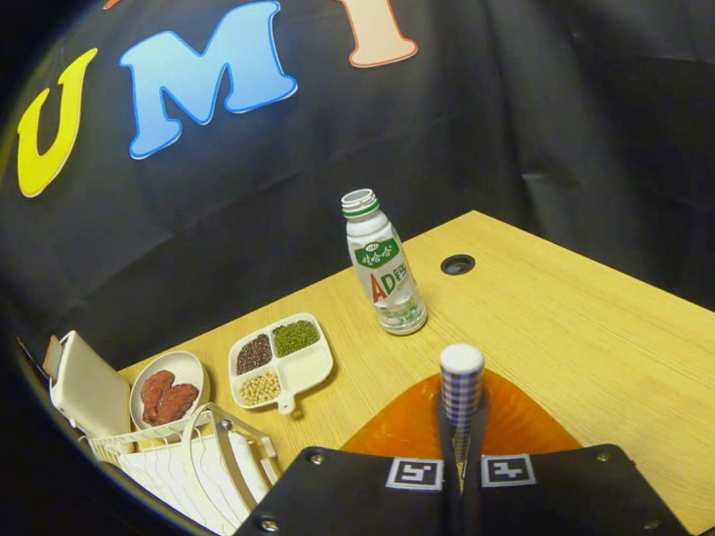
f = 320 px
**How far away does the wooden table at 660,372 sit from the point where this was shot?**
18.5 cm

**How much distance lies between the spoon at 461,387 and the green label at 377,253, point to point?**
22.0 cm

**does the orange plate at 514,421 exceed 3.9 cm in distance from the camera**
yes

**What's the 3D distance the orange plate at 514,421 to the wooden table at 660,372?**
25.0 cm

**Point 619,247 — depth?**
59.4 cm

